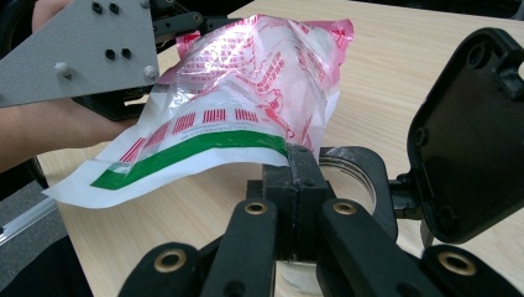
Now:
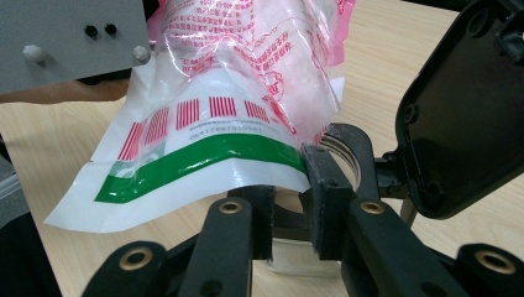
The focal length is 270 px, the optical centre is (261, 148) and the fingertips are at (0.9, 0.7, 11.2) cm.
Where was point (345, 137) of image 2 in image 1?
[359, 161]
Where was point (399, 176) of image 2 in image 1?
[414, 197]
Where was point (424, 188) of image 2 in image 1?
[438, 212]
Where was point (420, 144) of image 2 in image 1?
[433, 165]
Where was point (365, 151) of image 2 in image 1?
[379, 174]
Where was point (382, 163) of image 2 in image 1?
[397, 185]
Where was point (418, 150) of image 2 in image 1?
[430, 173]
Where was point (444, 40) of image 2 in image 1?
[447, 67]
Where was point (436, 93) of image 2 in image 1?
[444, 118]
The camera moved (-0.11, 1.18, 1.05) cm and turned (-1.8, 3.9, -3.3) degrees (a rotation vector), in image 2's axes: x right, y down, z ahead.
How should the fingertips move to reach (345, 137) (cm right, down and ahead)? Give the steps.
In image 1: (359, 161)
Lens distortion: small
Corrected for the turn = (359, 161) rotated by (1.8, -3.9, 3.3) degrees = (338, 157)
Parallax in y = 157 − 137 = 20 px
Pixels from centre = 157 − 148 = 9 px
Depth = (focal length × move down − pixels from centre × move ahead) ÷ parallax = (270 × 1.18 − 9 × 1.05) ÷ 20 = (318.6 − 9.45) ÷ 20 = 309.15 ÷ 20 = 15.5 cm
Right of the camera = (x − centre x) × depth ÷ focal length = (345 − 261) × 15.5 ÷ 270 = 4.8 cm
Down from the camera = (y − centre y) × depth ÷ focal length = (137 − 148) × 15.5 ÷ 270 = -0.6 cm
From the fingertips = (right, down, depth) − fingertips = (4.8, -0.6, 15.5) − (0.9, 0.7, 11.2) = (3.9, -1.3, 4.3) cm
Would closing now pinch that exact spot? no
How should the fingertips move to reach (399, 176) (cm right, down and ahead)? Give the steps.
In image 1: (414, 197)
Lens distortion: small
Corrected for the turn = (414, 197) rotated by (1.8, -3.9, 3.3) degrees = (387, 195)
Parallax in y = 195 − 176 = 19 px
Pixels from centre = 195 − 148 = 47 px
Depth = (focal length × move down − pixels from centre × move ahead) ÷ parallax = (270 × 1.18 − 47 × 1.05) ÷ 19 = (318.6 − 49.35) ÷ 19 = 269.25 ÷ 19 = 14.2 cm
Right of the camera = (x − centre x) × depth ÷ focal length = (399 − 261) × 14.2 ÷ 270 = 7.3 cm
Down from the camera = (y − centre y) × depth ÷ focal length = (176 − 148) × 14.2 ÷ 270 = 1.5 cm
From the fingertips = (right, down, depth) − fingertips = (7.3, 1.5, 14.2) − (0.9, 0.7, 11.2) = (6.4, 0.8, 3.0) cm
Would closing now pinch that exact spot? no
